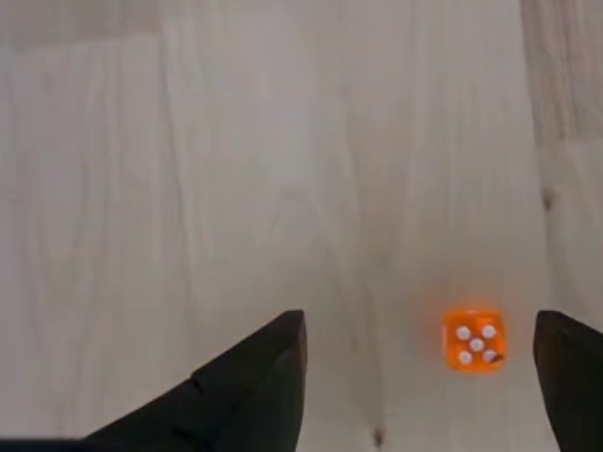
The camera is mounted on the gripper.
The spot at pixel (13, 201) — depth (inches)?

The spot at pixel (13, 201) sits about 6.2 in away.

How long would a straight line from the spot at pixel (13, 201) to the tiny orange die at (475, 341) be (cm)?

Around 13.1 cm.

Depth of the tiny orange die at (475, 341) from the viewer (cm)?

That's 13.0 cm.

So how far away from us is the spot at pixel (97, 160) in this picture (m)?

Somewhere near 0.155 m.

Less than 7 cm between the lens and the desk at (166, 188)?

No

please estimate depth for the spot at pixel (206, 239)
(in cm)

Roughly 15.0 cm.

